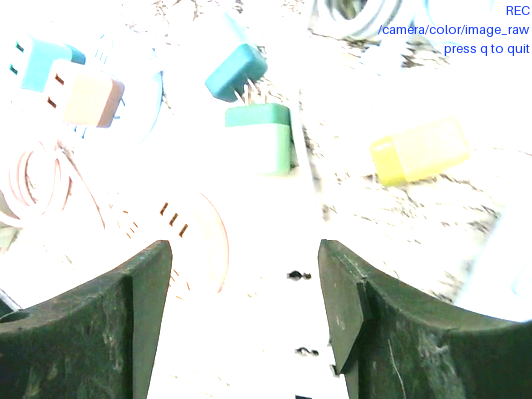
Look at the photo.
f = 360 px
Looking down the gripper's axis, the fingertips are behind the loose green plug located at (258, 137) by 102 millimeters.
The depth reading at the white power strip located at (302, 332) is 228 millimeters.
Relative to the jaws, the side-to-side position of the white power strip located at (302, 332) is 32 millimeters right.
